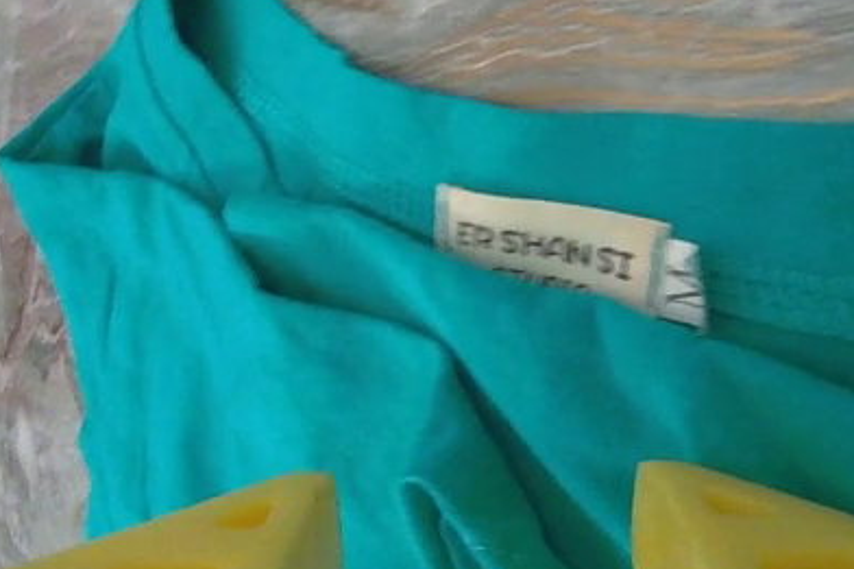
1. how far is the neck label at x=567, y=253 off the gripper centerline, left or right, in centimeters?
right by 1.1 cm
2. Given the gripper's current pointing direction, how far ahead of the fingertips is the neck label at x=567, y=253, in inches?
about 1.2 in
